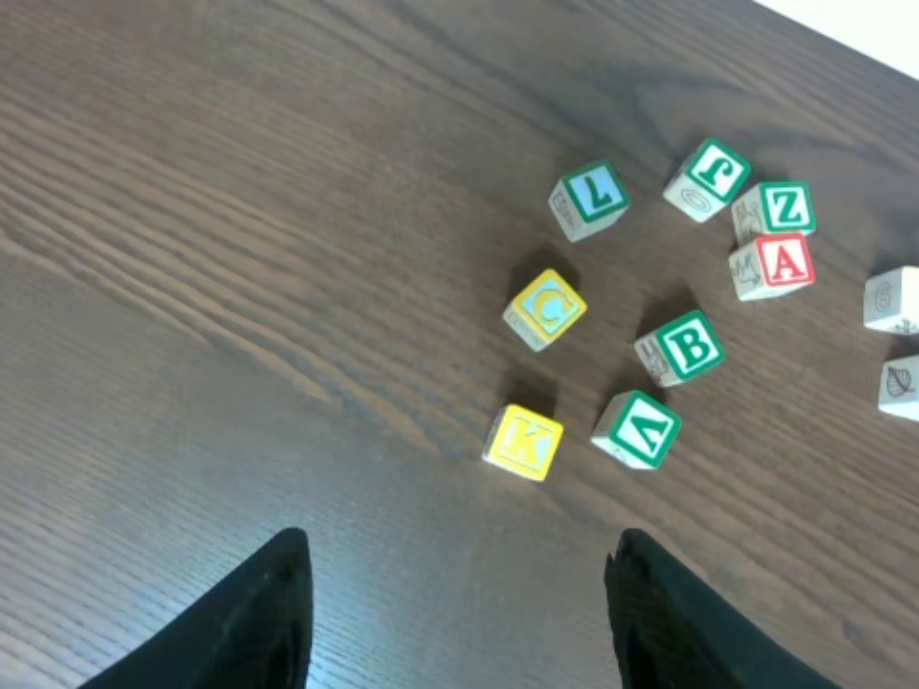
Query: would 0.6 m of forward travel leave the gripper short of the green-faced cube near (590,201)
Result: no
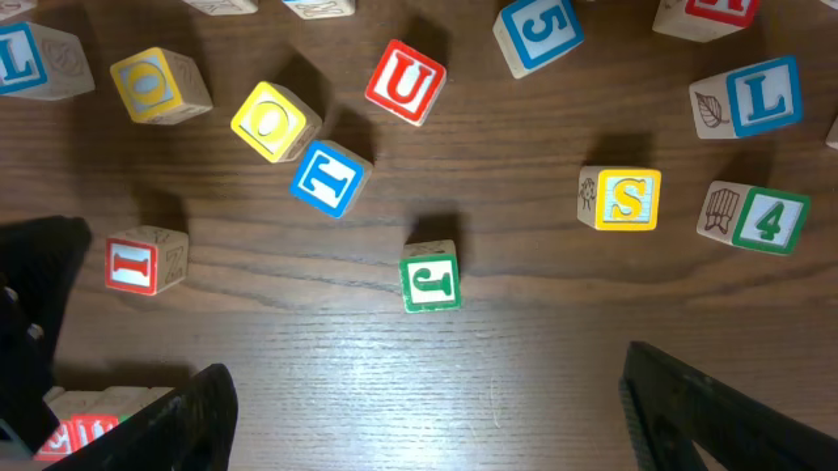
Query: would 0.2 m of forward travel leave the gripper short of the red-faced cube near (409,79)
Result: no
